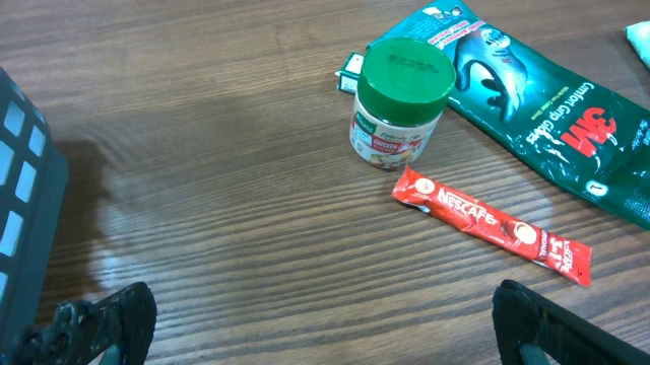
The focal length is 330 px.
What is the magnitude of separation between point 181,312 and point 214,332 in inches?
1.09

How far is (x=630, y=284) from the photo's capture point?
0.797 feet

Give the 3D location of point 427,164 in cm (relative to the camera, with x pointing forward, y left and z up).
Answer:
(28.9, -8.8, 1.6)

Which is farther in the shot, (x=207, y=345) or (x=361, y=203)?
(x=361, y=203)

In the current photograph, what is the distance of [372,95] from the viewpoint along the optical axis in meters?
0.226

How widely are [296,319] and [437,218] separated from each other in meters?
0.134

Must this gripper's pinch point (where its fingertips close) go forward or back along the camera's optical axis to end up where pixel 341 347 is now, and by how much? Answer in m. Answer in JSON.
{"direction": "forward", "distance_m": 0.123}

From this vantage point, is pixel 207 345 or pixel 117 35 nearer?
pixel 207 345

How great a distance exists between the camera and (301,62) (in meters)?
0.347

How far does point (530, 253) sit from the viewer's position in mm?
243

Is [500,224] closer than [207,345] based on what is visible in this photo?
No

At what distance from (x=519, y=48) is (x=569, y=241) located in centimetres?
21.2

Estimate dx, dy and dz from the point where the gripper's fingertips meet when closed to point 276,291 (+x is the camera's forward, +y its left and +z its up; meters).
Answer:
(0.140, 0.035, -0.044)

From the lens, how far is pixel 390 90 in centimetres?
22.0

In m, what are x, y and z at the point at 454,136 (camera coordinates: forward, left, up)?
(0.304, -0.118, 0.043)

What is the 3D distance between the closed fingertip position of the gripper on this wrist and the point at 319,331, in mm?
144

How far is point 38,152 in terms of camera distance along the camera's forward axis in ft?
0.759

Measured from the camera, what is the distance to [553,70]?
0.331 metres

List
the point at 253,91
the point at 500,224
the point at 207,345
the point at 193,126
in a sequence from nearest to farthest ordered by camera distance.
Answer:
1. the point at 207,345
2. the point at 500,224
3. the point at 193,126
4. the point at 253,91

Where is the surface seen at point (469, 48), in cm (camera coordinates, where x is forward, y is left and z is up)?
(33.4, -14.6, 13.8)

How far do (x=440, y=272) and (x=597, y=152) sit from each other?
183 millimetres

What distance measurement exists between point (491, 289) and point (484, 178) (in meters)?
0.094

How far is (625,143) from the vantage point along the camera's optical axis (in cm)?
28.9

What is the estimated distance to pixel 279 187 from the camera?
0.903 ft

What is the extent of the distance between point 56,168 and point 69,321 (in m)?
0.246

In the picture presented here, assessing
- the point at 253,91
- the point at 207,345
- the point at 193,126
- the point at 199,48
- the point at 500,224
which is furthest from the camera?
the point at 199,48

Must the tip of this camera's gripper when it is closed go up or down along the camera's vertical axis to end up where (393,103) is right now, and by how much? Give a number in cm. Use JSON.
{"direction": "up", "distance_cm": 8.6}
